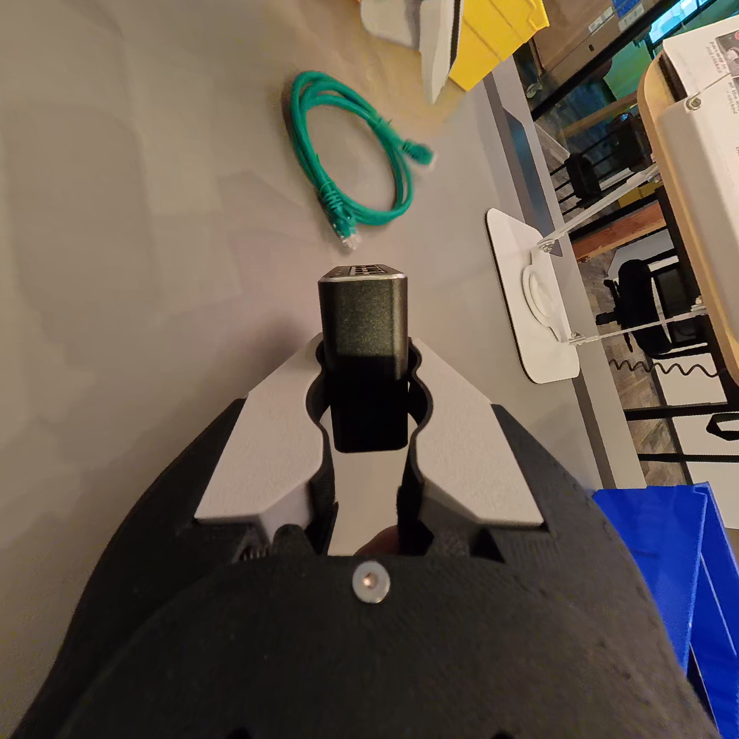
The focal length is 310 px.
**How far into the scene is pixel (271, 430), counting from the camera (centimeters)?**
That's 8.3 centimeters.

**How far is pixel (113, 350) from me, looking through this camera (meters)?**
0.134 meters, roughly.

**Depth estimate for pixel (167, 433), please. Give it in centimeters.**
Close to 13.9 centimeters.

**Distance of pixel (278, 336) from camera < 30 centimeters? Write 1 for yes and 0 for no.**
1

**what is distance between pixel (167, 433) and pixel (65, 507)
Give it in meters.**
Looks like 0.039 meters.

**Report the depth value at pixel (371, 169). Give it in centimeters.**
26.8 centimeters, roughly.

